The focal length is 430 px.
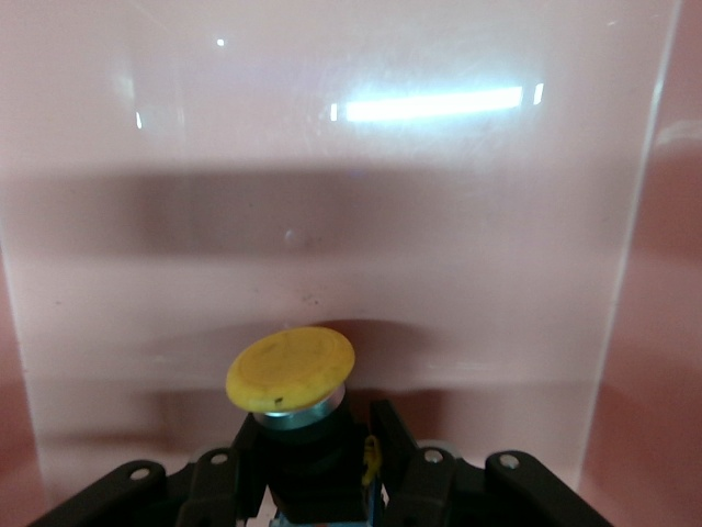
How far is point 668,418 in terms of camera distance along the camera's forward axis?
0.126 m

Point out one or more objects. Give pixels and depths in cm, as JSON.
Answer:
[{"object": "button", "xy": [292, 378], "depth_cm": 12.7}]

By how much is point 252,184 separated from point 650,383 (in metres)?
0.145

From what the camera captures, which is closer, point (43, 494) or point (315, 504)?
point (315, 504)

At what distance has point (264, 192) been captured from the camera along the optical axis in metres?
0.147

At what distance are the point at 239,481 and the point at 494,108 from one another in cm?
13.2

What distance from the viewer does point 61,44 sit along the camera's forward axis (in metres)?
0.138

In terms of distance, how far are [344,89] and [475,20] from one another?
45 mm

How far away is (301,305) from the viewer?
0.513ft

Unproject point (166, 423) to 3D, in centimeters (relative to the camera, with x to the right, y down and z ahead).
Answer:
(-7.7, 6.5, 17.3)

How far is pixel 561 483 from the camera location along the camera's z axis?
0.102 metres

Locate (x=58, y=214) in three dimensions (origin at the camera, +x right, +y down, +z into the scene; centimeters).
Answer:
(-10.7, -1.8, 15.3)

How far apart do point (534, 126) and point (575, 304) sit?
6.3 centimetres

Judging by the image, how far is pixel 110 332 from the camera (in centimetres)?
16.3

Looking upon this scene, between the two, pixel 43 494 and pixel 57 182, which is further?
pixel 43 494

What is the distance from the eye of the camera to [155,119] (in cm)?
14.2

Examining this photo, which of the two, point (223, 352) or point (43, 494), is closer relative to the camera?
point (223, 352)

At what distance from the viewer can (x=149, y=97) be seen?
0.461 ft
